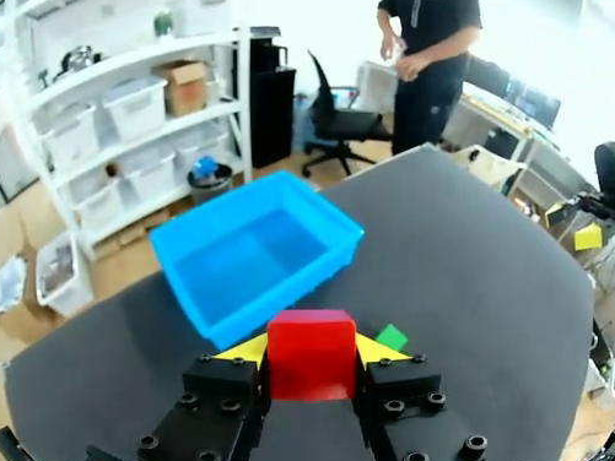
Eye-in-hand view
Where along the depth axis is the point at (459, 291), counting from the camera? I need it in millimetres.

355 mm

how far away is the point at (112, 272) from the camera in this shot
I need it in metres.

1.123 m

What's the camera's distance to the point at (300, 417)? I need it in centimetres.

22.3 cm

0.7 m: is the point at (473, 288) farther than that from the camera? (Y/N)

N

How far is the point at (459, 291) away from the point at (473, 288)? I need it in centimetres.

3.2 cm

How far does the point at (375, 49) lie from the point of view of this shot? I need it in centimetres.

211.3 cm

